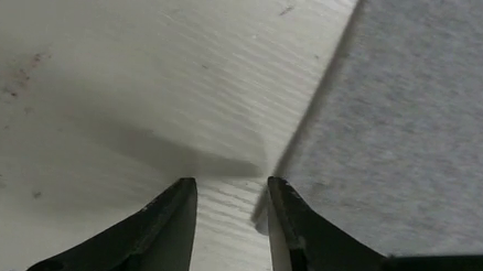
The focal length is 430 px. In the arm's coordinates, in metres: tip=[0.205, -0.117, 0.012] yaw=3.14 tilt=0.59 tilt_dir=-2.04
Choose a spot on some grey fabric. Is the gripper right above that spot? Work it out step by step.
Grey fabric: at (471, 55)
Going straight down, the gripper lands at: (223, 176)
Gap right in the image ≈ 0.099 m
Gap up in the image ≈ 0.039 m
Image right, in the arm's axes = (cos(yaw), sin(yaw)) = (cos(3.14), sin(3.14)) = (-1.000, 0.002)
Image up, in the arm's axes = (-sin(yaw), cos(yaw)) = (-0.002, -1.000)
Move = gap right · image right + gap up · image up = 0.099 · (-1.000, 0.002) + 0.039 · (-0.002, -1.000) = (-0.099, -0.039) m
New position = tip + move = (0.205, -0.117) + (-0.099, -0.039) = (0.106, -0.156) m
Distance to move = √((-0.099)² + (-0.039)²) = 0.106 m
Lined up (within 0.02 m)? 0.106 ≥ 0.02, so no
